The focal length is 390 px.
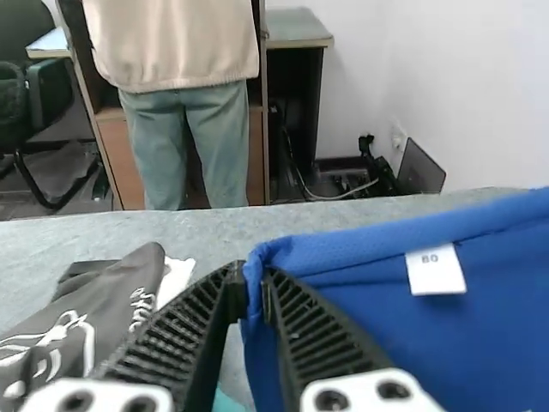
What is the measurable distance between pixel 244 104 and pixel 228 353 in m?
0.79

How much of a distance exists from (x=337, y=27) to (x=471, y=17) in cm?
66.5

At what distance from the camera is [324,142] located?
2.01 m

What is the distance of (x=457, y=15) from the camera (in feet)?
3.90

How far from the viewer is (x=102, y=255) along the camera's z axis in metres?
0.51

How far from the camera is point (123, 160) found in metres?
1.28

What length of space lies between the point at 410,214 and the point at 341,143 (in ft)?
4.88

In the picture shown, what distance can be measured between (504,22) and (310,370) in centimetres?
118.8

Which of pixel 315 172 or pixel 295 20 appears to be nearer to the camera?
pixel 295 20

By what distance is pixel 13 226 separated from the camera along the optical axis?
0.55 metres

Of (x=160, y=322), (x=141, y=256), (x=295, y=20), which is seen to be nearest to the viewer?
(x=160, y=322)

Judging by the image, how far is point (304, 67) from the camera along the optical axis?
5.850 feet

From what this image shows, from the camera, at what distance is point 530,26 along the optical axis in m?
0.90

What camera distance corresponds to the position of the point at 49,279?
0.47 m

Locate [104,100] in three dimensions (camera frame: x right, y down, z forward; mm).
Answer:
(-507, -320, 1233)

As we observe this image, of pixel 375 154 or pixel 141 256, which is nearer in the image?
pixel 141 256

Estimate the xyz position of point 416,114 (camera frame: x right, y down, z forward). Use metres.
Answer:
(0.581, -0.339, 1.507)

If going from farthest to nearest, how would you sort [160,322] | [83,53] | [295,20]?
[295,20] → [83,53] → [160,322]

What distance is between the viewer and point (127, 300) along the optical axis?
34.8 centimetres

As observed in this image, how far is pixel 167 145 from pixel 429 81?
94.4cm

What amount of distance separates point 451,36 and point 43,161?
192.3cm

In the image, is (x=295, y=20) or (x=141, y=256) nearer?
(x=141, y=256)

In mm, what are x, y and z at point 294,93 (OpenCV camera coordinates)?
(140, -522, 1861)
